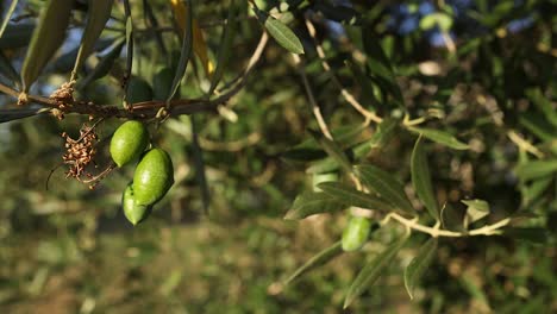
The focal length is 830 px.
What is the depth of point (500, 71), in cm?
46.8
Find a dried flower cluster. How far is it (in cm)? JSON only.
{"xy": [80, 152], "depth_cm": 31.2}
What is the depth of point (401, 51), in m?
0.503
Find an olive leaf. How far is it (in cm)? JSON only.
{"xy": [423, 180], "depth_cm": 36.6}
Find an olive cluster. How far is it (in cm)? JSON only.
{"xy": [144, 173], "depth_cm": 29.8}
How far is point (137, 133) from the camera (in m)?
0.296
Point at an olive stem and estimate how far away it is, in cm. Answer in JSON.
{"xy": [446, 232], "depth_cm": 36.0}
